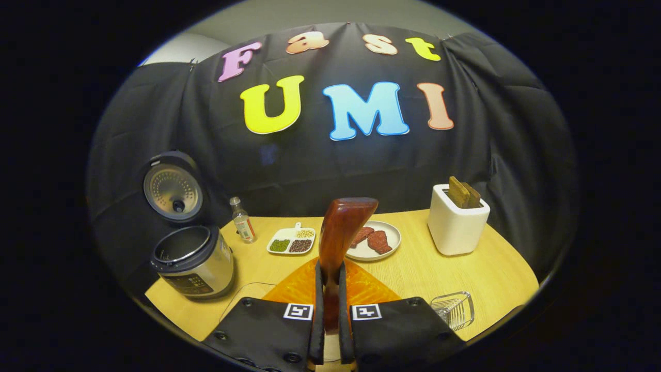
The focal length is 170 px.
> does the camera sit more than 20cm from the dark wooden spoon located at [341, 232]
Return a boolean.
False
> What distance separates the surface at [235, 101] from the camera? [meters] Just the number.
0.646
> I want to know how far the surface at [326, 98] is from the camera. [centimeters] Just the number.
65.9
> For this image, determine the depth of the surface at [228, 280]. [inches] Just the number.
11.8
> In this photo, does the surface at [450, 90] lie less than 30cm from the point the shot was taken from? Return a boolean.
False
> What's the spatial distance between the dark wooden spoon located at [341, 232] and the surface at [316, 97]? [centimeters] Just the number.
75.9
